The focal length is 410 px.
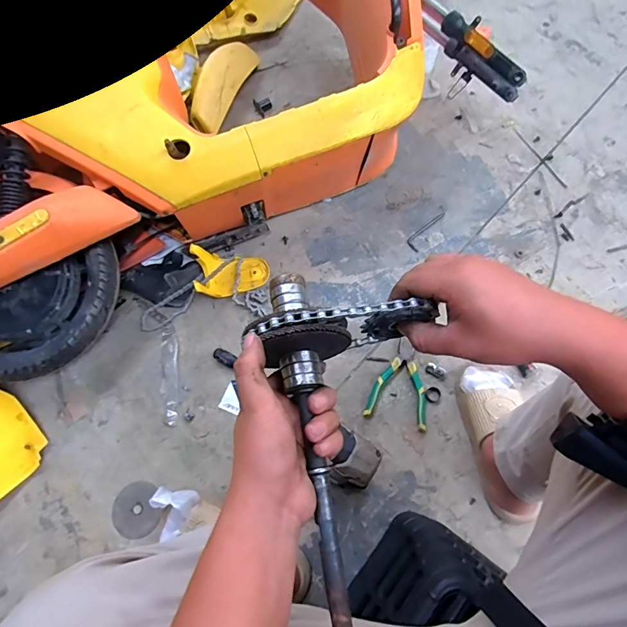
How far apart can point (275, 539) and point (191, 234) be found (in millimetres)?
734

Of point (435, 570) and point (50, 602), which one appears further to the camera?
point (435, 570)

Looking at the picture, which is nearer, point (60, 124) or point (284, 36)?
point (60, 124)

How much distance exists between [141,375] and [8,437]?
27.4 centimetres

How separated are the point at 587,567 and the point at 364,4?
1030 mm

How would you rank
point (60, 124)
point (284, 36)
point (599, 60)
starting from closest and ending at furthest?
point (60, 124)
point (599, 60)
point (284, 36)

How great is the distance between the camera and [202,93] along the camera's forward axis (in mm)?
1030

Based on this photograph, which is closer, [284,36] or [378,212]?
[378,212]

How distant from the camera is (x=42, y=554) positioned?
738 millimetres

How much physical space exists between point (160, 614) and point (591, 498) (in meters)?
0.369

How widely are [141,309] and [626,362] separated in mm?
886

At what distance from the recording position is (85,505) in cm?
76.8

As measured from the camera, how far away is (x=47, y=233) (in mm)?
706

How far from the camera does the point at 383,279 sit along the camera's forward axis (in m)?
0.929

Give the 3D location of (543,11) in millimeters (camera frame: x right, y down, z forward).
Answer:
(685, -899, 1205)

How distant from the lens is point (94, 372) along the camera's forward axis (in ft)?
2.885

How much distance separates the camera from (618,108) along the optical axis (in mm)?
1061

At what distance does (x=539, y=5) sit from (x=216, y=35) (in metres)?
0.967

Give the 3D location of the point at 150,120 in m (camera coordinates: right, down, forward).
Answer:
(-0.298, -0.352, 0.739)

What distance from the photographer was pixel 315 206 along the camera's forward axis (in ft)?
3.278

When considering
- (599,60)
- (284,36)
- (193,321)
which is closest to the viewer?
(193,321)

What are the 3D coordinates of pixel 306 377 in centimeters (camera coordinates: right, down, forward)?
(-0.6, 5.4, 34.0)

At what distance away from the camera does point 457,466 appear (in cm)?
76.3
